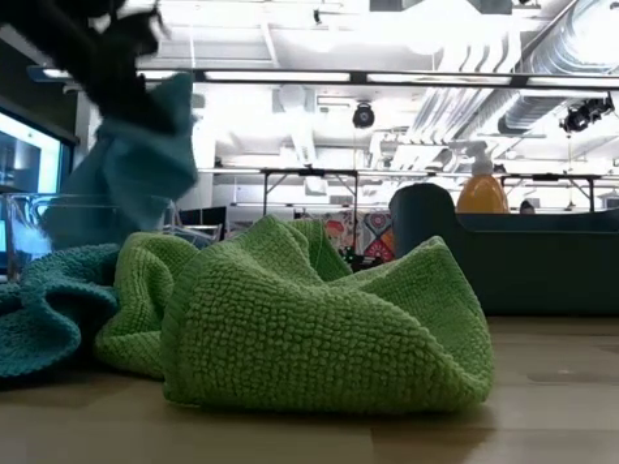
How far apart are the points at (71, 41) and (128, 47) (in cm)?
9.0
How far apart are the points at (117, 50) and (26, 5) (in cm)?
12.5
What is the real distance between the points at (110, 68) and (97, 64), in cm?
1.2
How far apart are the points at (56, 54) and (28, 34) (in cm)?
3.7
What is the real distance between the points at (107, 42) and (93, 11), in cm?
12.4
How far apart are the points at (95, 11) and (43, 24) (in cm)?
7.0
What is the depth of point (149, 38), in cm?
51.1
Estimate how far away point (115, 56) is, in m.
0.43
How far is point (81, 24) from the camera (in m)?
0.48
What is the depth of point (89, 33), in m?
0.49
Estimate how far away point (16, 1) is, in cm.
45.3
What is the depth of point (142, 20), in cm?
50.8
